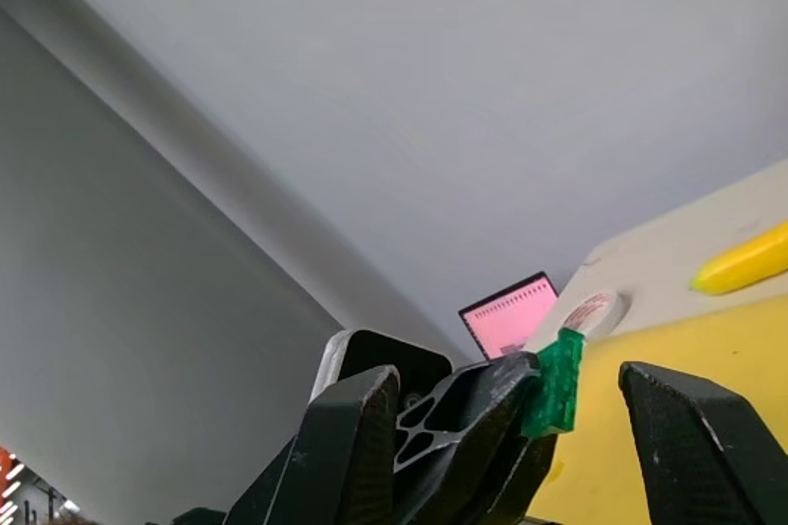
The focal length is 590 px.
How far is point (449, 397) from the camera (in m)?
0.13
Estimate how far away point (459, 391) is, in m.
0.13
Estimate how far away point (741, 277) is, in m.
0.53
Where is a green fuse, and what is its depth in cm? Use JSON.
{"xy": [552, 410], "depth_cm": 10.0}
